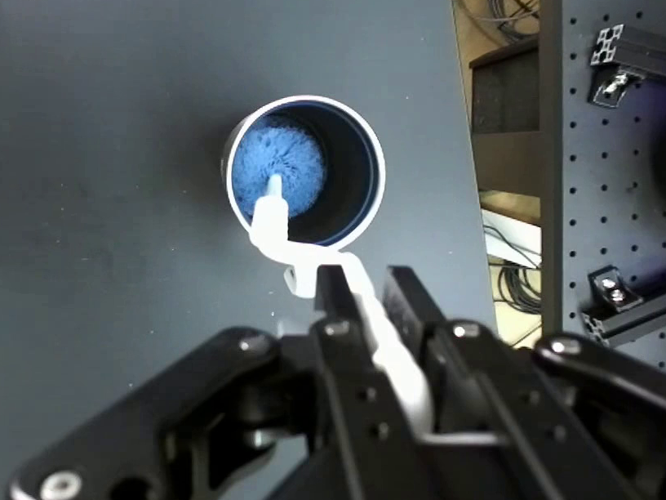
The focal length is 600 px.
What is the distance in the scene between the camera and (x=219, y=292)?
549 millimetres

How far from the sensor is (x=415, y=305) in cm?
14.7

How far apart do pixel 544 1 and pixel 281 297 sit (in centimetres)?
36.3

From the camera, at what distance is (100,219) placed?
20.43 inches

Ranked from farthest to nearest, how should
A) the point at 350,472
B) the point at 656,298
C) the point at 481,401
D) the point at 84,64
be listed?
the point at 656,298
the point at 84,64
the point at 481,401
the point at 350,472

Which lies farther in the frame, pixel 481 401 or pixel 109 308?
pixel 109 308

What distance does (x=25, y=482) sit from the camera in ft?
0.26

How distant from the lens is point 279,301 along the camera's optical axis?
0.56 metres

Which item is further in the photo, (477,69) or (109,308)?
(477,69)

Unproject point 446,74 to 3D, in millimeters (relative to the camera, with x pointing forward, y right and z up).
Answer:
(546, 100, 156)

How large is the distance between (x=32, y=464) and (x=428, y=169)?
1.656 feet

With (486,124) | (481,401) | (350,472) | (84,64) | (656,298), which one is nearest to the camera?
(350,472)

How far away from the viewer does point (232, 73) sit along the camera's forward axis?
1.690 ft

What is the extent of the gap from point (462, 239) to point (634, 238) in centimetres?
16.4

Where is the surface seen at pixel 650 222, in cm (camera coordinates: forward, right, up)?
(60.2, 29.5, 2.6)

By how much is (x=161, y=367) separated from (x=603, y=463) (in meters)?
0.51

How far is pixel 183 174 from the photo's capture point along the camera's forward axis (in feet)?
1.72

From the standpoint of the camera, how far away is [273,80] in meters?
0.52

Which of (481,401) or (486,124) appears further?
(486,124)

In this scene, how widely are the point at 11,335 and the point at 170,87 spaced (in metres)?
0.27

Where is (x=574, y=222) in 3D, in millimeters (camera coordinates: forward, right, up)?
(589, 223, 26)

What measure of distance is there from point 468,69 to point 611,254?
2.602 ft

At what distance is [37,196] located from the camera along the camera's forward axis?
506mm
